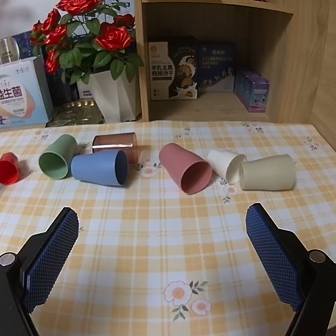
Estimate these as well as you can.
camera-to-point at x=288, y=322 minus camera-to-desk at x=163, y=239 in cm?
-12.9cm
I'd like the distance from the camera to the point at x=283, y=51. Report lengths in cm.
57.2cm
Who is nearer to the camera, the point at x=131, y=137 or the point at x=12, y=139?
the point at x=131, y=137
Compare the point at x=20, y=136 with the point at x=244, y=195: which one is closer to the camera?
the point at x=244, y=195
